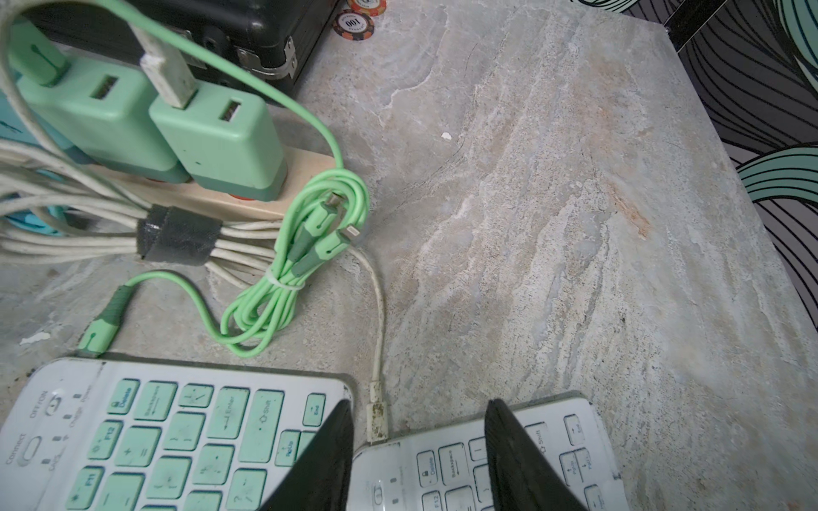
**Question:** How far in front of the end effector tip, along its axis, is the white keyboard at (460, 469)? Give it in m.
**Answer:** 0.027 m

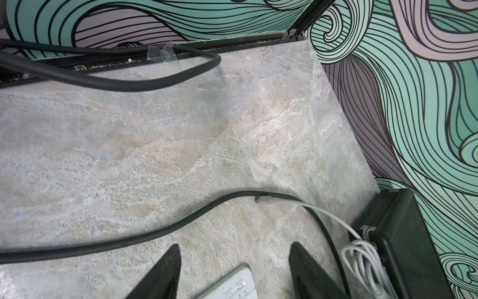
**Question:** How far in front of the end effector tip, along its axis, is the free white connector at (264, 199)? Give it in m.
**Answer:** 0.130 m

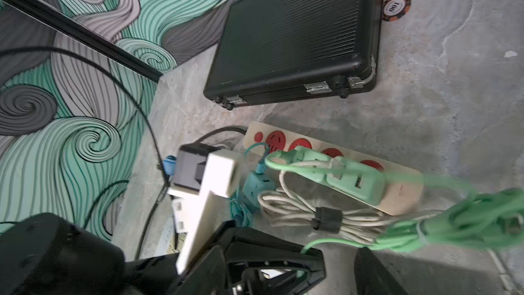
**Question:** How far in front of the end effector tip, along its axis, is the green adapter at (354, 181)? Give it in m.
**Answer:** 0.079 m

